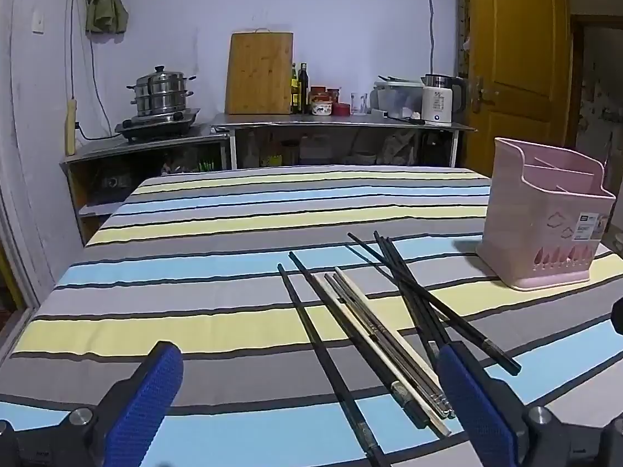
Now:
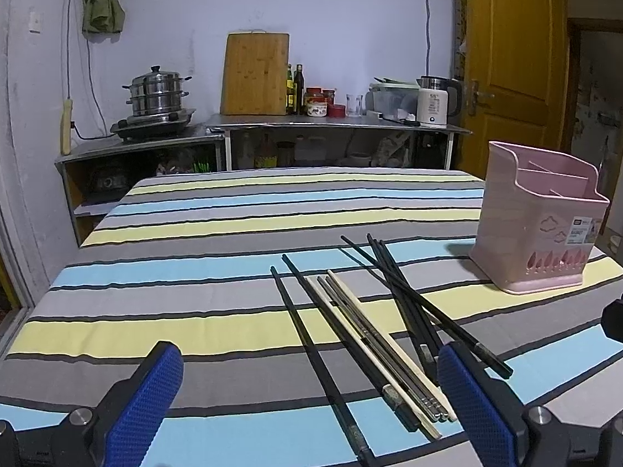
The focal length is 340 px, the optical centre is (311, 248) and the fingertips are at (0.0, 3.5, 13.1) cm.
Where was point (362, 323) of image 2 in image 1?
[369, 319]
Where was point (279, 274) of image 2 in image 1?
[286, 272]
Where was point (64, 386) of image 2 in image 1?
[69, 385]
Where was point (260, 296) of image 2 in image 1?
[267, 294]
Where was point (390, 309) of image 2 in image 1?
[398, 306]
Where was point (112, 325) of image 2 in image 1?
[118, 324]
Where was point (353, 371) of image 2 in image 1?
[362, 368]
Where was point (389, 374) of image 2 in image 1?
[398, 371]
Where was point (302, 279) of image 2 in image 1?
[309, 276]
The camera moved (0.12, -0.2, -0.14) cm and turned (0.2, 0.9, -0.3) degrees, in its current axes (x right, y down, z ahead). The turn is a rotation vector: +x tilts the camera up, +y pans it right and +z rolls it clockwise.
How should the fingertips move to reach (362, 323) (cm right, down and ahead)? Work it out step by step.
In image 1: (369, 319)
Lens distortion: small
Corrected for the turn = (369, 319) rotated by (-0.2, -0.9, 0.3) degrees = (363, 320)
Disparity in y = 320 - 323 = -3 px, too small to triangulate
Depth: about 27.5 cm
Right of the camera: about 4.2 cm
Down from the camera: about 6.2 cm
From the fingertips = (right, down, depth) - fingertips = (4.2, 6.2, 27.5) - (0.0, 3.5, 13.1) = (4.2, 2.7, 14.4) cm
Is that point where the fingertips would close? no
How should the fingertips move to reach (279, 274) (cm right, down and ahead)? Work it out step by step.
In image 1: (286, 272)
Lens distortion: small
Corrected for the turn = (286, 272) rotated by (-0.2, -0.9, 0.3) degrees = (280, 273)
Disparity in x = 280 - 279 = 1 px, too small to triangulate
Depth: about 34.1 cm
Right of the camera = (x - centre x) * depth / focal length = (279 - 311) * 34.1 / 340 = -3.2 cm
Down from the camera = (y - centre y) * depth / focal length = (274 - 248) * 34.1 / 340 = 2.6 cm
From the fingertips = (right, down, depth) - fingertips = (-3.2, 2.6, 34.1) - (0.0, 3.5, 13.1) = (-3.2, -0.9, 21.0) cm
Is that point where the fingertips would close? no
